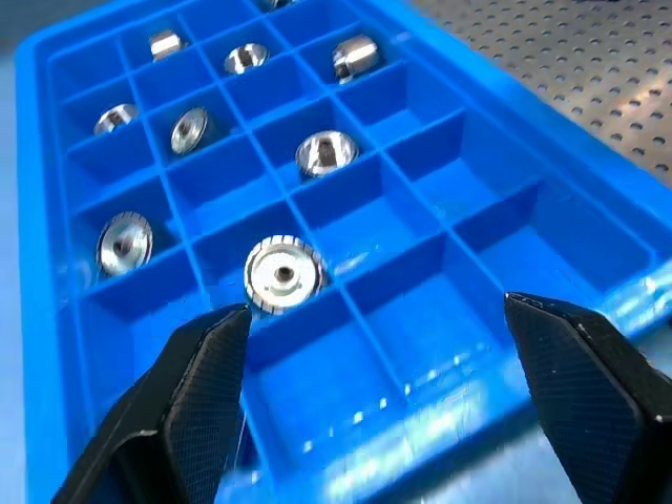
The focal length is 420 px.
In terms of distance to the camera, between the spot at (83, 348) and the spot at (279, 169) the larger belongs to the spot at (279, 169).
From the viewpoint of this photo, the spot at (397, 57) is 0.25 m away.
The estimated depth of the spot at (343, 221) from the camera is 0.23 m.
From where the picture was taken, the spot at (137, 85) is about 0.27 m away.
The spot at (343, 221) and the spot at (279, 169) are 0.06 m apart.
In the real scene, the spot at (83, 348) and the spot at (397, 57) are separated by 0.23 m, point to point.
